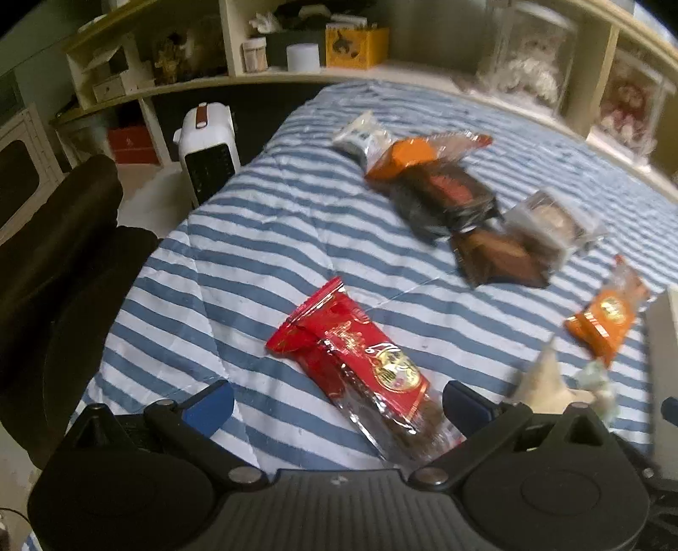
estimated 3D distance, the red packet at x=365, y=360 to the blue-and-white striped bedspread at x=263, y=237: 12.9cm
camera depth of the white heater at x=208, y=157: 43.1cm
nearer of the red packet at x=365, y=360 and the blue-and-white striped bedspread at x=263, y=237: the red packet
more remote of the point at x=404, y=402 and the point at x=259, y=326: the point at x=259, y=326
sensor-to-point at x=451, y=96 distance: 41.4cm
